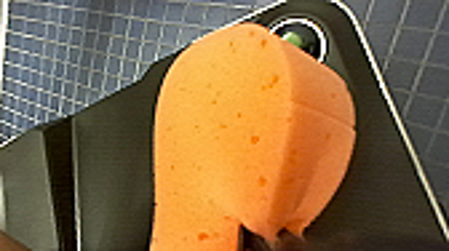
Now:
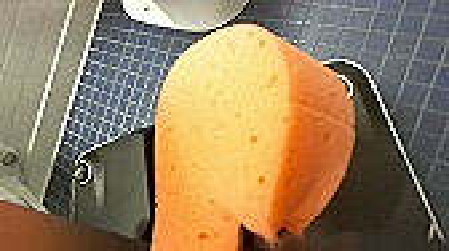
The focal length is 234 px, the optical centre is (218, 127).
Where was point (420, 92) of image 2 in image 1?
[421, 40]
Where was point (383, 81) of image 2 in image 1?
[371, 29]
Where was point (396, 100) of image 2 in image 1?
[389, 53]
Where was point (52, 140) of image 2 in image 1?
out of view
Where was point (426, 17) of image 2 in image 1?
out of view
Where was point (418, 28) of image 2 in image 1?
out of view
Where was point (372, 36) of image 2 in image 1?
out of view
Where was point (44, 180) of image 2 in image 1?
out of view
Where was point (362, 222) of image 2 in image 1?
out of view
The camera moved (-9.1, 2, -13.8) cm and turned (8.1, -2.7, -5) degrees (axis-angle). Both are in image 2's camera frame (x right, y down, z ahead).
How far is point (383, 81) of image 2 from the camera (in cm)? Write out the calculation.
Same point in image 1: (371, 29)
Lens distortion: small
With the camera's turn undone = (371, 29) rotated by (-8.1, 2.7, 5) degrees = (387, 77)
Shift in x = 387 − 383 = 4 px, too small to triangulate
Estimated depth ≈ 55.2 cm
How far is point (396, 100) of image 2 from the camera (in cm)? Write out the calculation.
Same point in image 1: (389, 53)
Lens distortion: small
With the camera's turn undone = (389, 53) rotated by (-8.1, 2.7, 5) degrees = (405, 102)
Shift in x = 405 − 396 = 9 px, too small to triangulate
Estimated depth ≈ 54.1 cm
